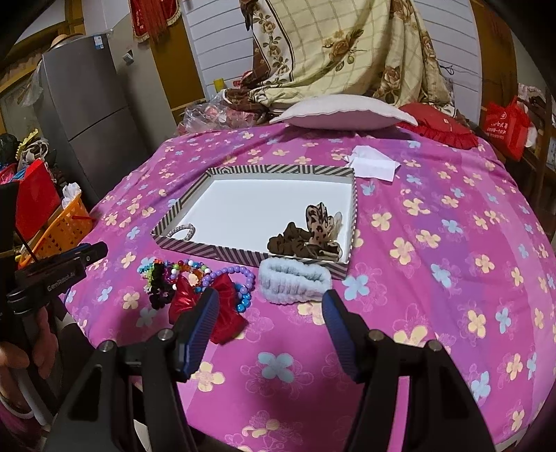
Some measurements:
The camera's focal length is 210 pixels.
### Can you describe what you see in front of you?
I see a table covered with a flowered cloth, holding a shallow white-bottomed tray with a patterned rim and some dark gathered fabric in one corner. In front of the tray are bunched red and pale fabric pieces and several strings of beads, and behind it are a pillow, patterned fabric and a folded white tissue or cloth. My dark gripper fingers show along the bottom, and someone's hand is at the left edge holding a dark device.

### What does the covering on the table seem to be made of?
Fabric or a cloth-like vinyl

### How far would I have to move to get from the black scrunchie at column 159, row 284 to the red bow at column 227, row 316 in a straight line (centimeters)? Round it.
About 13 cm.

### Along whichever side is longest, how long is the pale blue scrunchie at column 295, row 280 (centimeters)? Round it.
About 8 cm.

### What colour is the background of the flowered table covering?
It is a pinkish purple.

